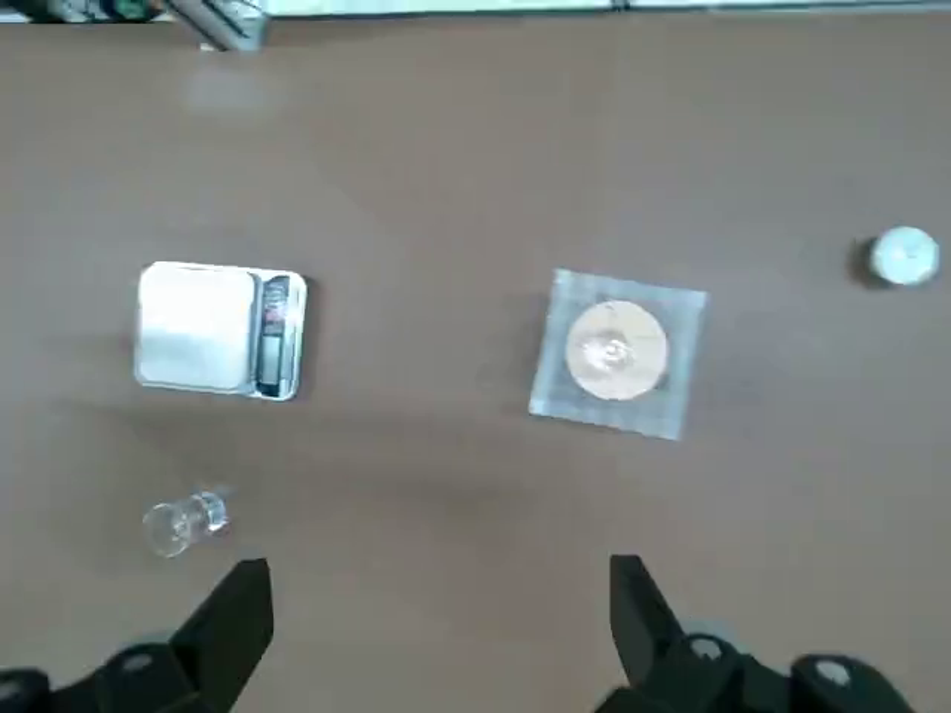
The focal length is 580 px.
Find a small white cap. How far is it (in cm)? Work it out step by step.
Pixel: (907, 253)
Edge pixels: (904, 226), (904, 284)
Span in pixels = 284 − 226 = 58 px
Real span ≈ 5.4 cm
Depth = focal length × real span ÷ span in pixels = 580 × 5.4 ÷ 58 = 54.0 cm
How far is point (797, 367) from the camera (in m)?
0.579
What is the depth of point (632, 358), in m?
0.476
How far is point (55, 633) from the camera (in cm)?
74.1
